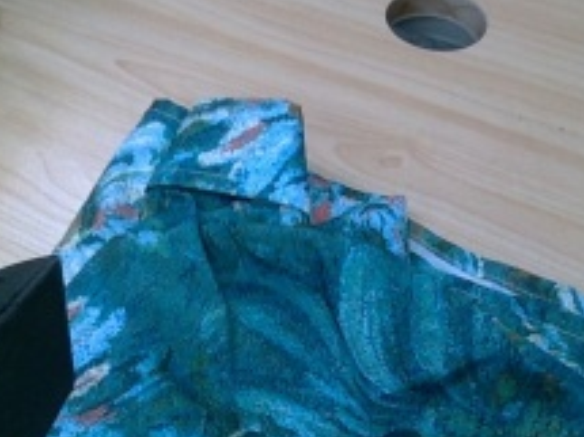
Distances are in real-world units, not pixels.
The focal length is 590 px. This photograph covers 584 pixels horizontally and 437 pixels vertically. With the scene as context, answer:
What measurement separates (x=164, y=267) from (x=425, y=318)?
81 mm

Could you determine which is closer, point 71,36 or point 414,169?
point 414,169

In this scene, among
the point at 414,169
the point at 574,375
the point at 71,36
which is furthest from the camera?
the point at 71,36

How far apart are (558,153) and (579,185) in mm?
18

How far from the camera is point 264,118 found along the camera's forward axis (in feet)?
0.648

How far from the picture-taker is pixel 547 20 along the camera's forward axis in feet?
0.983

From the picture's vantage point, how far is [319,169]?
0.798 feet

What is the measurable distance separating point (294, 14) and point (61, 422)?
0.222m

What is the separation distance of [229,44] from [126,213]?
4.61 inches

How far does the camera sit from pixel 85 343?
169 mm

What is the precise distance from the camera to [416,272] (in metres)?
0.169

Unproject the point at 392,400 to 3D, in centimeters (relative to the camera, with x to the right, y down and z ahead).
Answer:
(2.8, 5.0, 16.3)

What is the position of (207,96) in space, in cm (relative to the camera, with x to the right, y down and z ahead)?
(-3.8, -5.5, 26.7)

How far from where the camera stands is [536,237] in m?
0.226

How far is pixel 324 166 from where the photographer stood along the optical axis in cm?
24.5

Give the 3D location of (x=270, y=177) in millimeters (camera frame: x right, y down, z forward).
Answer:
(-7, -13, 186)

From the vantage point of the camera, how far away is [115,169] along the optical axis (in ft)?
0.722

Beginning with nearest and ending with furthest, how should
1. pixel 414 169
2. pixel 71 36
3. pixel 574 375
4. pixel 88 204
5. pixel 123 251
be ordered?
1. pixel 574 375
2. pixel 123 251
3. pixel 88 204
4. pixel 414 169
5. pixel 71 36

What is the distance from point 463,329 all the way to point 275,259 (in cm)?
5.7

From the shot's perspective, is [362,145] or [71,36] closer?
[362,145]

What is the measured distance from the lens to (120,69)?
0.276 meters

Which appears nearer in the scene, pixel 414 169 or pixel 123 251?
pixel 123 251

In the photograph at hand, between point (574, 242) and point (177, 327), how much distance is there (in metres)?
0.150
